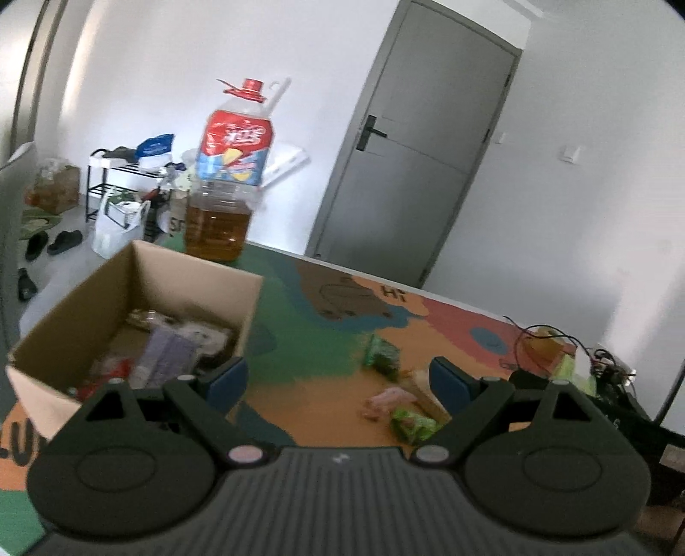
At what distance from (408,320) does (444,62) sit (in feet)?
5.942

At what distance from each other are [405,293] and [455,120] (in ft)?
5.295

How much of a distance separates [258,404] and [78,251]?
6.161 feet

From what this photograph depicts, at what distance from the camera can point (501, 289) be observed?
1.409 metres

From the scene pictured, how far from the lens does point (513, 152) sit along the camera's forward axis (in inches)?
58.58

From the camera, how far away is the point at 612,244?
0.790 m

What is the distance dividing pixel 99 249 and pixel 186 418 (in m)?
1.949

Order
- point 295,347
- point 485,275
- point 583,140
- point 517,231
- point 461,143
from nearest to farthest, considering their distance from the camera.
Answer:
point 295,347
point 583,140
point 517,231
point 485,275
point 461,143

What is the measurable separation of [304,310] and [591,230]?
1107mm

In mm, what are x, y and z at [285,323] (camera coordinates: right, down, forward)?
(-74, 51, 432)

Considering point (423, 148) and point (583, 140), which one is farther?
point (423, 148)

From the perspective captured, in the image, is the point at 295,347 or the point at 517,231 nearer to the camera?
the point at 295,347

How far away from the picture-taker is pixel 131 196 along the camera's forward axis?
1.508 metres

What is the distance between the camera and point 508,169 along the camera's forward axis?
1.523m

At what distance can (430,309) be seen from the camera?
0.623 meters

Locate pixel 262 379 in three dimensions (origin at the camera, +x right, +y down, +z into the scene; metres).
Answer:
(-0.084, 0.102, 0.330)

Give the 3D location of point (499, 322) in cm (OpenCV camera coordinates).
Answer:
(38.2, 8.8, 69.1)

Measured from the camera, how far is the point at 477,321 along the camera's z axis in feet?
2.124

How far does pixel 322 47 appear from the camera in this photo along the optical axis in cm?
148.4

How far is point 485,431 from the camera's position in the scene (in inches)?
2.73

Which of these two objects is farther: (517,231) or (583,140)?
(517,231)

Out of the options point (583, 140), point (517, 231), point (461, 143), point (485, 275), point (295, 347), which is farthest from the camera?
point (461, 143)

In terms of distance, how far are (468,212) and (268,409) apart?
1907mm
